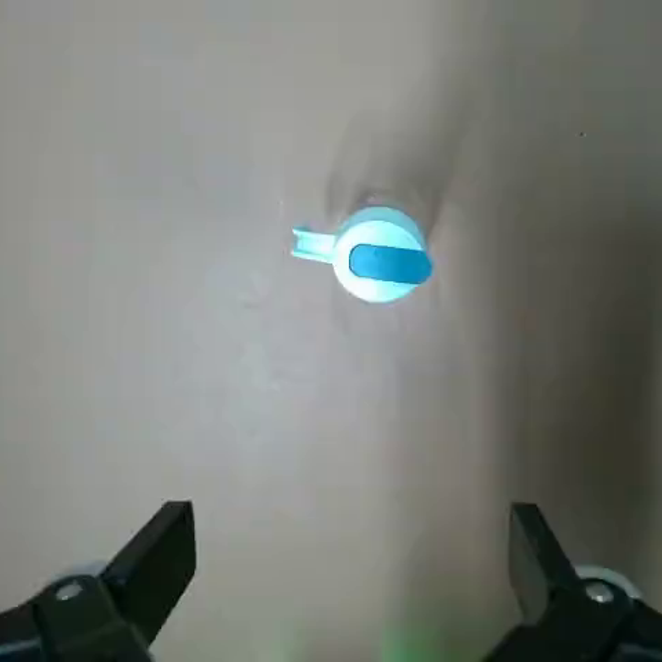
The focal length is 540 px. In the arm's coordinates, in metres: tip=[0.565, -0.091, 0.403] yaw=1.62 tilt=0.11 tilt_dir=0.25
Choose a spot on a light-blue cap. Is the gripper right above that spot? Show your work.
Light-blue cap: at (378, 261)
Going straight down, the gripper lands at: (373, 295)
Error right in the picture ~ 0.007 m
Error up in the picture ~ 0.053 m
Picture right, in the arm's axes = (cos(yaw), sin(yaw)) = (cos(1.62), sin(1.62)) = (-0.049, 0.999)
Picture up, in the arm's axes = (-sin(yaw), cos(yaw)) = (-0.999, -0.049)
Move = error right * picture right + error up * picture up = 0.007 * (-0.049, 0.999) + 0.053 * (-0.999, -0.049) = (-0.053, 0.004) m
New position = tip + move = (0.565, -0.091) + (-0.053, 0.004) = (0.512, -0.087) m
Length of the move = sqrt((-0.053)**2 + 0.004**2) = 0.053 m
Lined up (within 0.02 m)? 0.053 >= 0.02, so no
